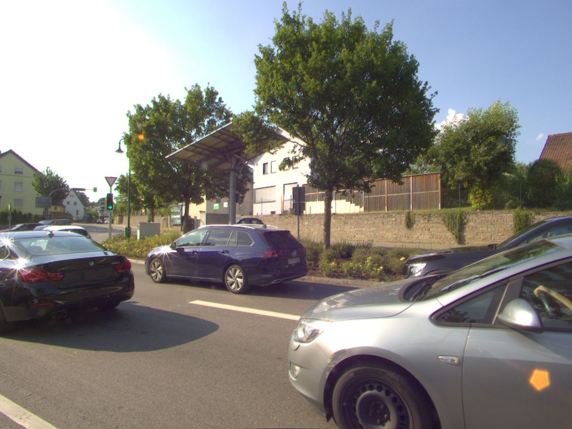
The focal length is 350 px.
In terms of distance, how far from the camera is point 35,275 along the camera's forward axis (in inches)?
183

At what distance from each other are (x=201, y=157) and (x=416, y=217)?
14.8 m

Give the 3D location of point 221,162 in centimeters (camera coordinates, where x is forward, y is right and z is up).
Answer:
(1612, -294, 228)

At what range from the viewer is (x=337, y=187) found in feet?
42.6

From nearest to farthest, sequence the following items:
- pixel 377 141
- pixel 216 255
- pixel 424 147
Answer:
pixel 216 255, pixel 377 141, pixel 424 147

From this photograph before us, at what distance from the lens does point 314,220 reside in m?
30.0

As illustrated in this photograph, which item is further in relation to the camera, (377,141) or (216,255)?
(377,141)

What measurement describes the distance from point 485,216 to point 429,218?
3283mm

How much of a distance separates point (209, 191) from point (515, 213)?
16311mm

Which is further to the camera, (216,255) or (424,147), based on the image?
(424,147)

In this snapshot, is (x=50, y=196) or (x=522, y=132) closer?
(x=522, y=132)

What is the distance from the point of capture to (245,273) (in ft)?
24.3

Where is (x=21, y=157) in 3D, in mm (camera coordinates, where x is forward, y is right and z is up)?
(59811, -45196, 9393)

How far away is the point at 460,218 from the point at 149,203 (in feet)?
77.9

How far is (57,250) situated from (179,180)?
1127cm

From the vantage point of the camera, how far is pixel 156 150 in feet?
58.5

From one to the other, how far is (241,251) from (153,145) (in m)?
11.8

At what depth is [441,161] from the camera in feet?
68.9

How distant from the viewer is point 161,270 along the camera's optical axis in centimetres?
893

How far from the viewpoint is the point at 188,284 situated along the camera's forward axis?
870 cm

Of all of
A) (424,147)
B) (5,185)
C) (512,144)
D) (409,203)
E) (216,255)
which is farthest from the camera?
(5,185)

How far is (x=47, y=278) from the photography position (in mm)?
4678

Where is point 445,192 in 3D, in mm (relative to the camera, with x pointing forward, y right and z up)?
(27808, 12564, 1692)
